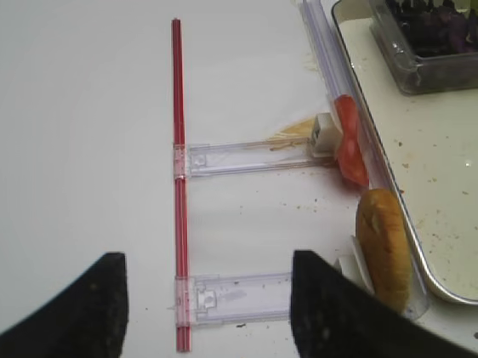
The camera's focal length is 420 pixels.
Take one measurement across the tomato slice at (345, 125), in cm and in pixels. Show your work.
Actual span ≈ 8.1 cm
Opposite edges: (341, 95), (354, 182)
Apparent span = √((354 - 341)² + (182 - 95)²) = 88 px
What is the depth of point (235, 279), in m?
0.340
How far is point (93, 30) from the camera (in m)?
0.535
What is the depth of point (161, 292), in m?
0.339
